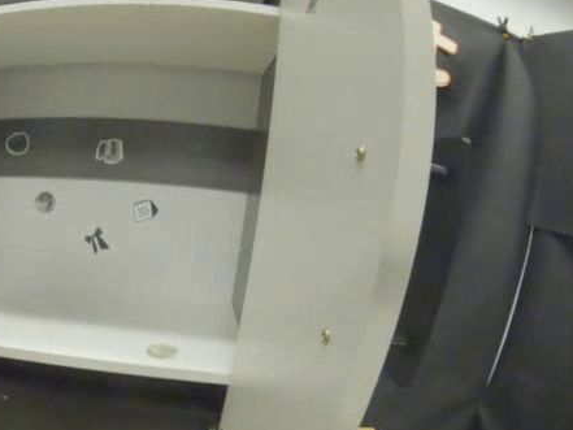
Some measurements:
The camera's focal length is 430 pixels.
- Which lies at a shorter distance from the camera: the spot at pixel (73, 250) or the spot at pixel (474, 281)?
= spot at pixel (73, 250)
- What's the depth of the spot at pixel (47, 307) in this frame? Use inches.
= 20.5
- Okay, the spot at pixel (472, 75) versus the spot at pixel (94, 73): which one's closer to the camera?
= spot at pixel (94, 73)
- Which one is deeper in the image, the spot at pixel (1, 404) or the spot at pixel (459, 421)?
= spot at pixel (459, 421)
